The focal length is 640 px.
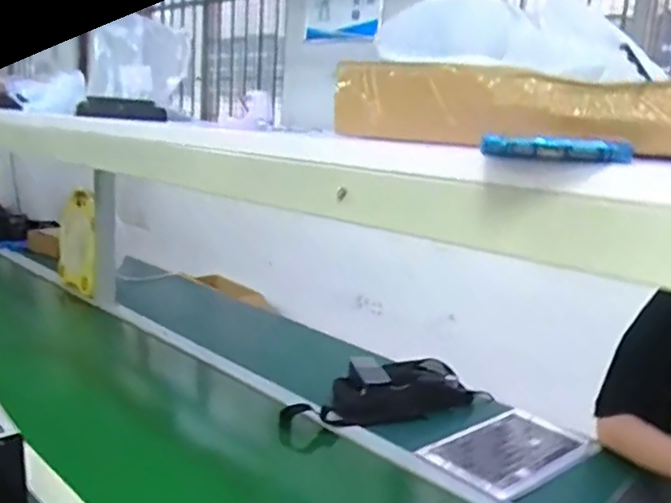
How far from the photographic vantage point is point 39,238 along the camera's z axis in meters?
2.14

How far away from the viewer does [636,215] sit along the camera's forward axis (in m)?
0.32

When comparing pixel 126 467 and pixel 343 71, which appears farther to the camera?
pixel 126 467

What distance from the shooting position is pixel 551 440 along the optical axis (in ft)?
3.48

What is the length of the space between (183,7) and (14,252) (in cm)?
100.2

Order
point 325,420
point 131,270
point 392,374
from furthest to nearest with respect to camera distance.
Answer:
point 131,270
point 392,374
point 325,420

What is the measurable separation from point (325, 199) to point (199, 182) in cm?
22.9

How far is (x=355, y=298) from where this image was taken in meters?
2.94

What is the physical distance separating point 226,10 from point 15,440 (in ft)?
6.39

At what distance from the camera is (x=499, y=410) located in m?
1.23

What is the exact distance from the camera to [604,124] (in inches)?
18.68

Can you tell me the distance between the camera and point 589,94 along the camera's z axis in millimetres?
477

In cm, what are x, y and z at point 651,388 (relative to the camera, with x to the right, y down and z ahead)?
(55.0, 24.0, 109.8)

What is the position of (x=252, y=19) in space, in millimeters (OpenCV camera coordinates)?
(-304, -856, 2375)

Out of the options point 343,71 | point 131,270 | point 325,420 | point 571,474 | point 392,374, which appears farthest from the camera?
point 131,270

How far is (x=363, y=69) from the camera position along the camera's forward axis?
564 millimetres

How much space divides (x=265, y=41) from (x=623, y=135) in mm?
2089

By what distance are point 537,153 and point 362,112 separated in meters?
0.29

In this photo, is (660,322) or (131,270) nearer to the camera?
(660,322)

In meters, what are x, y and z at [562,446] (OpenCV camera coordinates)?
(0.380, 0.327, 1.061)

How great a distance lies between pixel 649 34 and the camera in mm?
1840

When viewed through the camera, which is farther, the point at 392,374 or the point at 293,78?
the point at 293,78

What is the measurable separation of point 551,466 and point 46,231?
1.84 metres
